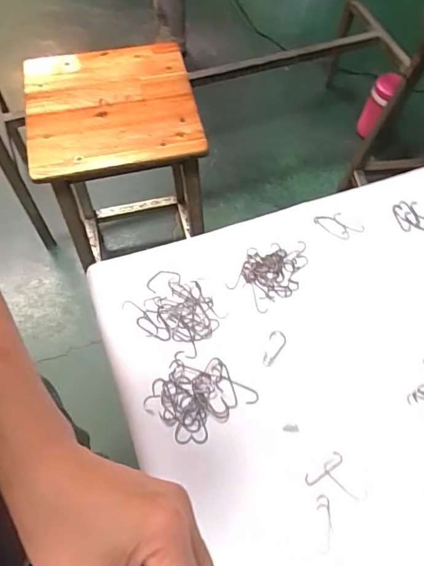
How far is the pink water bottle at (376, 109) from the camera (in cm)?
152.7
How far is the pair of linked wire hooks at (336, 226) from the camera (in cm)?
50.4
